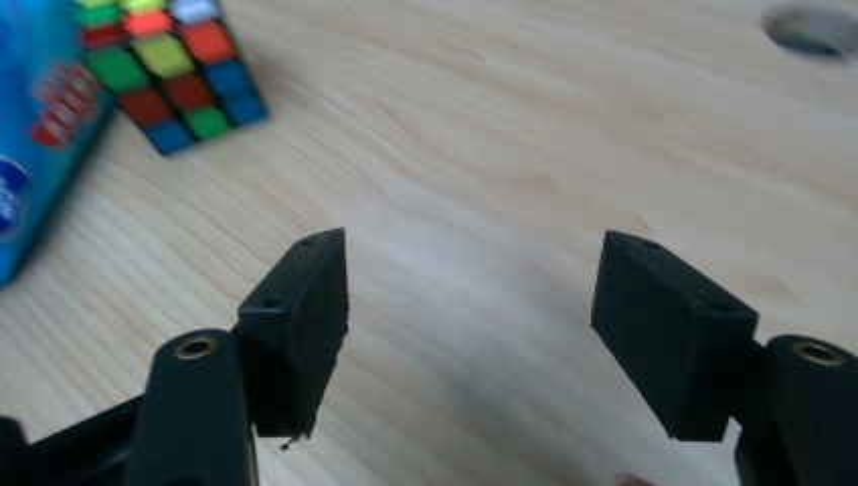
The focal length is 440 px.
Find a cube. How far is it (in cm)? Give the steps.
Position in the image: (168, 69)
Edge pixels: (107, 88), (228, 32)
Apparent span = √((228 - 107)² + (88 - 32)²) = 133 px
True span ≈ 5.4 cm
Depth = focal length × true span / apparent span = 440 × 5.4 / 133 = 17.9 cm
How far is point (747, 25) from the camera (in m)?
0.236
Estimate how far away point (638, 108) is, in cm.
20.7
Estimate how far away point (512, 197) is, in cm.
18.4
